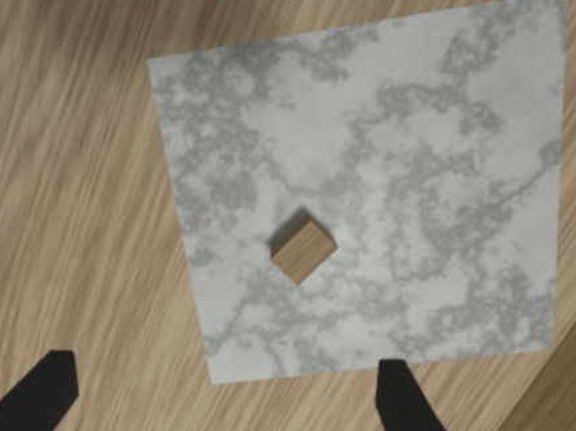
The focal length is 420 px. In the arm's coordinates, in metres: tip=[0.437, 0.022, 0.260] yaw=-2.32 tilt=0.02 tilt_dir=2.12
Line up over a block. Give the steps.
Block: pixel (303, 249)
Where the gripper would land: (262, 186)
Error right in the picture ≈ 0.037 m
Error up in the picture ≈ -0.050 m
Picture right, in the arm's axes = (cos(yaw), sin(yaw)) = (cos(-2.32), sin(-2.32)) = (-0.681, -0.732)
Picture up, in the arm's axes = (-sin(yaw), cos(yaw)) = (0.732, -0.681)
Move = error right · picture right + error up · picture up = 0.037 · (-0.681, -0.732) + (-0.050) · (0.732, -0.681) = (-0.062, 0.007) m
Target = tip + move = (0.437, 0.022) + (-0.062, 0.007) = (0.375, 0.029) m
Distance to move = √((-0.062)² + 0.007²) = 0.062 m
Lined up already (within 0.02 m)? 0.062 ≥ 0.02, so no
